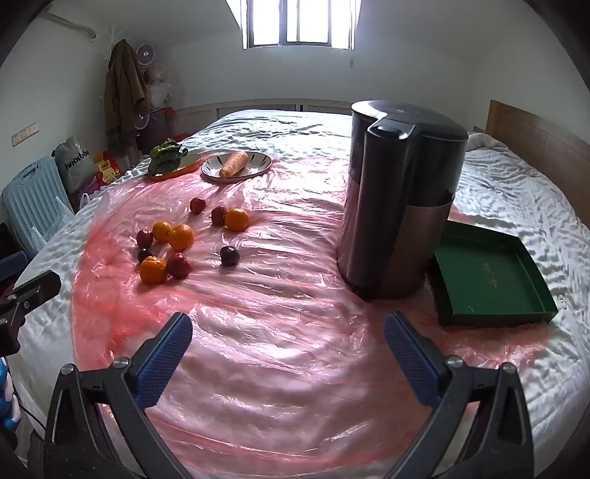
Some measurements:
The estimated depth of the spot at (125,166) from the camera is 5 feet.
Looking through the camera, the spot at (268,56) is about 5 feet away.
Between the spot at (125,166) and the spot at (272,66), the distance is 5 feet.
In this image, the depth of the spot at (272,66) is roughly 5 feet.
